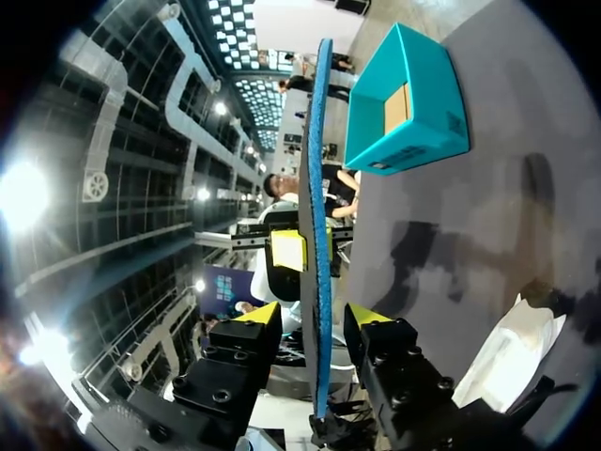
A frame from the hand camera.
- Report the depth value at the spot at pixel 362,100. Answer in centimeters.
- 56.2 centimetres
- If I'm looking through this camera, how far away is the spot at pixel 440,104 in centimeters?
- 23.5 centimetres
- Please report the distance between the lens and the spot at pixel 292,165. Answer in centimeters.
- 693.5 centimetres
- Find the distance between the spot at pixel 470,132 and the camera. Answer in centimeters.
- 24.6 centimetres
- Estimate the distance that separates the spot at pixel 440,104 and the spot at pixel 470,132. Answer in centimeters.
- 7.9 centimetres
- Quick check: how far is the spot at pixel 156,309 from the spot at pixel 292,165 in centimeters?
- 696.6 centimetres
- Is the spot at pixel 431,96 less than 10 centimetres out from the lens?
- No
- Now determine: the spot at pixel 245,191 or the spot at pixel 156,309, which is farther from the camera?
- The spot at pixel 245,191
